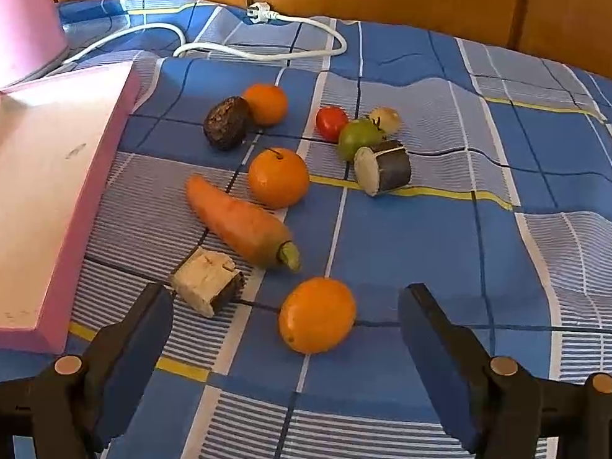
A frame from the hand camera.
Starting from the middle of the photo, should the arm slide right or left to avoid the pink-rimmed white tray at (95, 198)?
right
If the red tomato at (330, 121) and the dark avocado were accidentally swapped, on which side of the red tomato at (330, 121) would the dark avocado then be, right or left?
right
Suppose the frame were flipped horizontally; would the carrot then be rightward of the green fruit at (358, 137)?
yes
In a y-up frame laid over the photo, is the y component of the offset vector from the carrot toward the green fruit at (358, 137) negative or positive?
positive
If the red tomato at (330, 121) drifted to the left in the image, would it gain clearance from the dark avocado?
no
